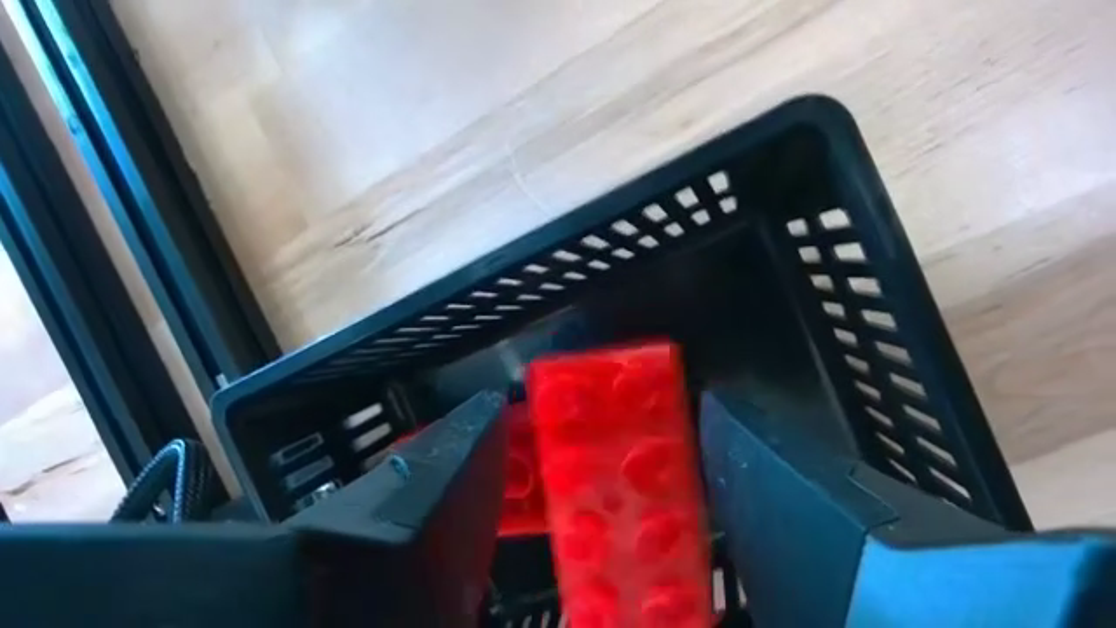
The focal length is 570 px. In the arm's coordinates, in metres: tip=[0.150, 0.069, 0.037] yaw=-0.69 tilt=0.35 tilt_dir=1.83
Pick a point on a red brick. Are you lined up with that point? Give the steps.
Red brick: pixel (609, 463)
Spot straight below the gripper: (618, 411)
Error right in the picture ≈ -0.002 m
Error up in the picture ≈ -0.010 m
Picture right, in the arm's axes = (cos(yaw), sin(yaw)) = (cos(-0.69), sin(-0.69)) = (0.771, -0.637)
Picture up, in the arm's axes = (-sin(yaw), cos(yaw)) = (0.637, 0.771)
Move = error right × picture right + error up × picture up = -0.002 × (0.771, -0.637) + (-0.010) × (0.637, 0.771) = (-0.008, -0.006) m
Goal = tip + move = (0.150, 0.069) + (-0.008, -0.006) = (0.142, 0.063) m
Length of the move = √((-0.008)² + (-0.006)²) = 0.010 m
Lined up (within 0.02 m)? 0.010 < 0.02, so yes
